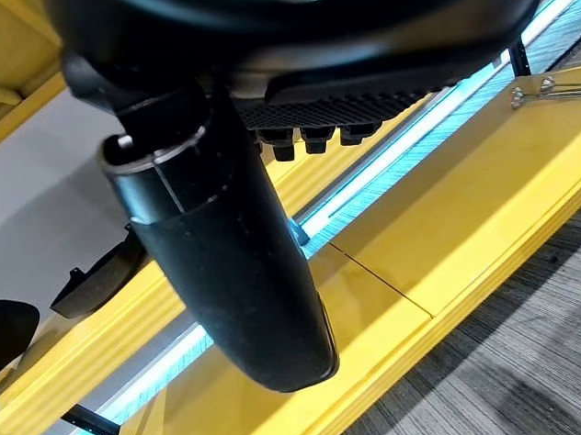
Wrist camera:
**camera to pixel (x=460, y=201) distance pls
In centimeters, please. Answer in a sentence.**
Pixel (x=460, y=201) appears at a camera distance of 61.7 cm.

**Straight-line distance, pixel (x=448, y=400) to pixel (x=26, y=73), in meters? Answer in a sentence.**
As the crow flies, pixel (x=448, y=400) to pixel (x=26, y=73) is 1.056 m.

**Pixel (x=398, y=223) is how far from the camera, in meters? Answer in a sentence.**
Along the camera's viewing axis, pixel (x=398, y=223) is 0.706 m out.

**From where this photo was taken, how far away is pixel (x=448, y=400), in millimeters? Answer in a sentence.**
Along the camera's viewing axis, pixel (x=448, y=400) is 556 mm out.

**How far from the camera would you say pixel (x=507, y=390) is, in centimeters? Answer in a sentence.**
From where the picture was taken, pixel (x=507, y=390) is about 50.2 cm away.

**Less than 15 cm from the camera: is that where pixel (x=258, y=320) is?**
Yes

